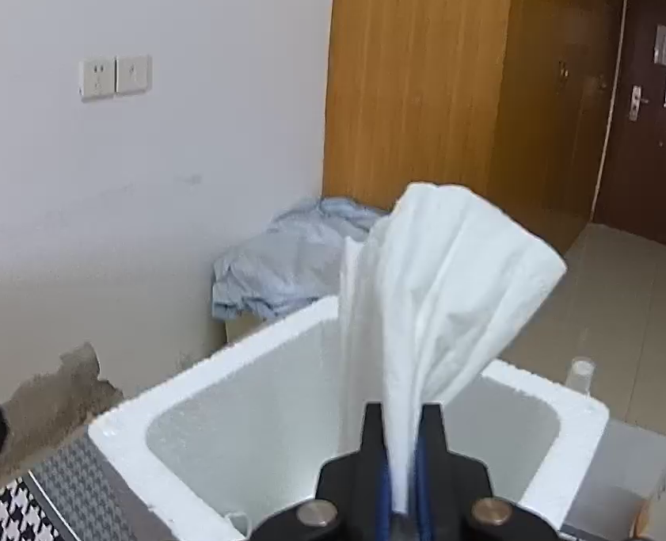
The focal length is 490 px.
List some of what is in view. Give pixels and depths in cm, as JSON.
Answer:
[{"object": "white tissue", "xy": [441, 300], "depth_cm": 12.8}]

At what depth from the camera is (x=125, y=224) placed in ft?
3.639

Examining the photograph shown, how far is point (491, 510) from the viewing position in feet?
0.244

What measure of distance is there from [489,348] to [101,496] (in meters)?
0.351

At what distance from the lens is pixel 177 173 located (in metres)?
1.190

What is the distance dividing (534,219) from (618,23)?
6.695ft

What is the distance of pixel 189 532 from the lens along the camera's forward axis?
144 millimetres

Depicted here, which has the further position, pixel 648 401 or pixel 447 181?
pixel 648 401

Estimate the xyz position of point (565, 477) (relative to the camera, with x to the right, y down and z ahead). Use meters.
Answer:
(0.091, 0.083, 0.165)

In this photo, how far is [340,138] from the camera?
156.8cm

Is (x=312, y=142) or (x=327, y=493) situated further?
(x=312, y=142)

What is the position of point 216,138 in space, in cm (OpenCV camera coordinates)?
(-32.0, -35.5, 125.4)

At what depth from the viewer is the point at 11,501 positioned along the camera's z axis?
31.0 centimetres

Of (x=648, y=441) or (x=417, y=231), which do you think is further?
(x=648, y=441)

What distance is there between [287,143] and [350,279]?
1401 millimetres

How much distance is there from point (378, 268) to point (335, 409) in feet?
0.644

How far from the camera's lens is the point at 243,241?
1452 mm

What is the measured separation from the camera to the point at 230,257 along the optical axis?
4.416 ft
